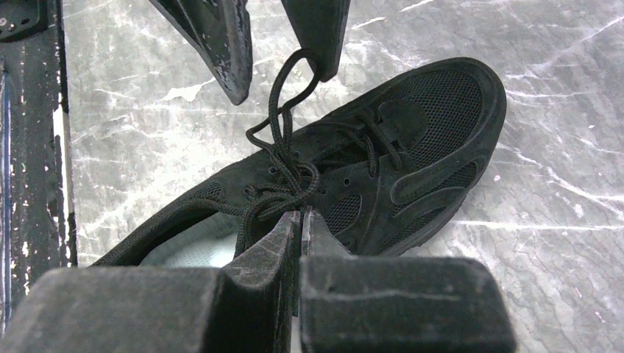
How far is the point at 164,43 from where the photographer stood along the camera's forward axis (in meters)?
0.314

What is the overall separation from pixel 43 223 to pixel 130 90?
0.145 m

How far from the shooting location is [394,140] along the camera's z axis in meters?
0.179

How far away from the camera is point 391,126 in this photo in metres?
0.179

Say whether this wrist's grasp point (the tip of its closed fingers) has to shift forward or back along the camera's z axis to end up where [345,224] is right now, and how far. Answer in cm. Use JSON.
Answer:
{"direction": "forward", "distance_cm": 1.9}

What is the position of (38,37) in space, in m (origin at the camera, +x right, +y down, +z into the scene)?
(-0.306, -0.150, 0.346)

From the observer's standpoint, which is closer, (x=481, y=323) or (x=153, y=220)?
(x=481, y=323)

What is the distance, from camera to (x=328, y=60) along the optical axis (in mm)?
167

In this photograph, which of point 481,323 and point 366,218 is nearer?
point 481,323

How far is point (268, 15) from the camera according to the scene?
0.981 feet

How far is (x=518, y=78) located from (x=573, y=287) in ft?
0.500

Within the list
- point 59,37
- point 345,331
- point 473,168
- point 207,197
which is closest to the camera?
point 345,331

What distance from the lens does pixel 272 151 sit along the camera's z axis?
162 mm

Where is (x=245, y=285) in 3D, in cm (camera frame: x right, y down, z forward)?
(-1.0, 1.5, 4.3)

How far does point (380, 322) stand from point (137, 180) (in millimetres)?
302

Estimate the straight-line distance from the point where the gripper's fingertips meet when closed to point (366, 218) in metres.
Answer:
0.040

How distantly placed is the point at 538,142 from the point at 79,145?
1.301ft

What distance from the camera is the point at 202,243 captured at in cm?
17.4

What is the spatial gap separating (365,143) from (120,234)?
0.753 feet

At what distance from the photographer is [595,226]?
210 mm

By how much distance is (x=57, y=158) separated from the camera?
30.4 cm

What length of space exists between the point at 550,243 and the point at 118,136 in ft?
1.192

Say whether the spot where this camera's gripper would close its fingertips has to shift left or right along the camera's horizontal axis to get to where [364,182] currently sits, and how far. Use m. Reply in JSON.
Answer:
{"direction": "right", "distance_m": 0.030}

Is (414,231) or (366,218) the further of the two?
(414,231)

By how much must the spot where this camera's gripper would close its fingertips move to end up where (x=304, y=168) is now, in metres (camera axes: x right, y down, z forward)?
(-0.001, -0.022, 0.009)

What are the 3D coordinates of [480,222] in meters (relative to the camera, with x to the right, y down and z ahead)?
(0.115, 0.033, 0.224)

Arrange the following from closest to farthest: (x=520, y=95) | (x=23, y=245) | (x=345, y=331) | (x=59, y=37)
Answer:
1. (x=345, y=331)
2. (x=520, y=95)
3. (x=23, y=245)
4. (x=59, y=37)
